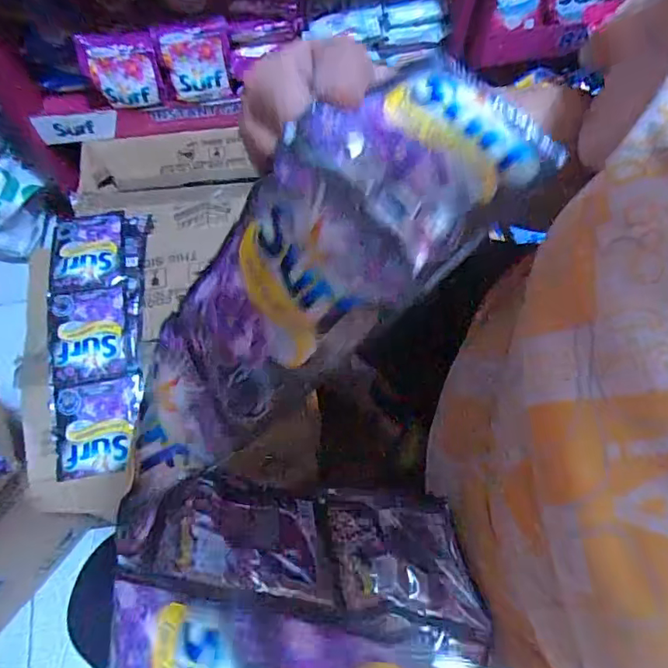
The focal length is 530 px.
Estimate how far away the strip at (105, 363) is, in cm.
61.1
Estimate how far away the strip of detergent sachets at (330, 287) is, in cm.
23.9
